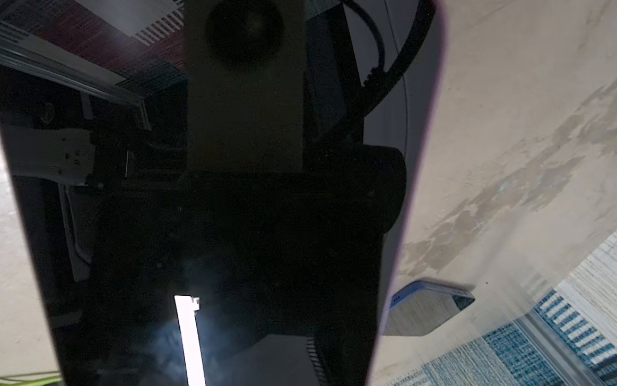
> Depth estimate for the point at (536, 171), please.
265 millimeters
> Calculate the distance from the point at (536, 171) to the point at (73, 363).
279 millimeters
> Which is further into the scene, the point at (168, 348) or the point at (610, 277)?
the point at (610, 277)
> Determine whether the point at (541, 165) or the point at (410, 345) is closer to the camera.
the point at (541, 165)
